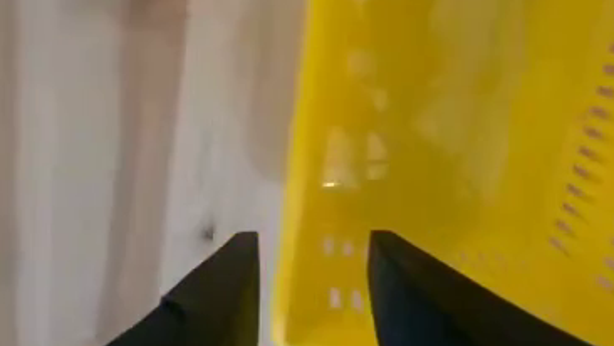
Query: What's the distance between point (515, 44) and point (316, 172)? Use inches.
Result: 3.2 in
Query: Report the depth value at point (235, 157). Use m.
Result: 0.203 m
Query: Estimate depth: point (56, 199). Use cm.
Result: 20.6 cm
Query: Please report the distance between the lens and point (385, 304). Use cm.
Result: 9.6 cm
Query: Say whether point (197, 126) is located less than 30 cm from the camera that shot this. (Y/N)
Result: Y
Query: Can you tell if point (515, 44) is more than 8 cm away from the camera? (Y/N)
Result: Y
